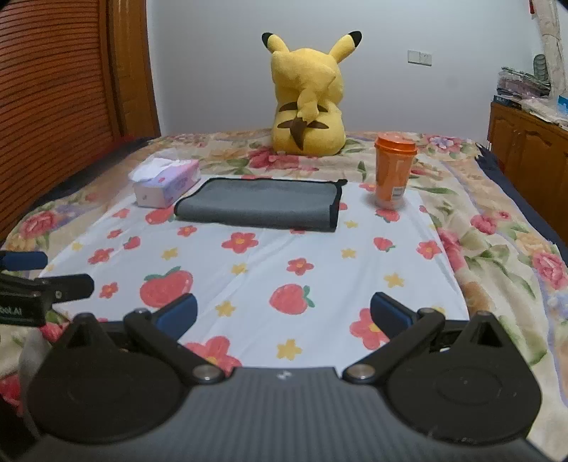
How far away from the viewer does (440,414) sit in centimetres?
3.6

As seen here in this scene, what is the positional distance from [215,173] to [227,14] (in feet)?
4.823

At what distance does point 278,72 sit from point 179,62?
1.443 meters

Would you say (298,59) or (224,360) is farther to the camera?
(298,59)

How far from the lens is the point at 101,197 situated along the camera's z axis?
605 mm

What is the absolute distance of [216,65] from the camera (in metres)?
1.558

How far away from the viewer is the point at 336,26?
1281 mm

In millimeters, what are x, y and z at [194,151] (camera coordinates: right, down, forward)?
(-346, -305, 911)

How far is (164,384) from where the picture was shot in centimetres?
4.8

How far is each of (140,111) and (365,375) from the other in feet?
7.055

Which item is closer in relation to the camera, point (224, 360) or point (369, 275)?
point (224, 360)

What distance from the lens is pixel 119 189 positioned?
647mm

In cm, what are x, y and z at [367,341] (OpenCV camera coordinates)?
(8.5, 11.3, 25.1)

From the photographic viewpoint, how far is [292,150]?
2.559ft

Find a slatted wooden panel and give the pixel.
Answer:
(53, 89)

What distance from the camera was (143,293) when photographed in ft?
1.031

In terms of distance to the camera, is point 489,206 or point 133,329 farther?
point 489,206

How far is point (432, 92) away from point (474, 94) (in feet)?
1.112
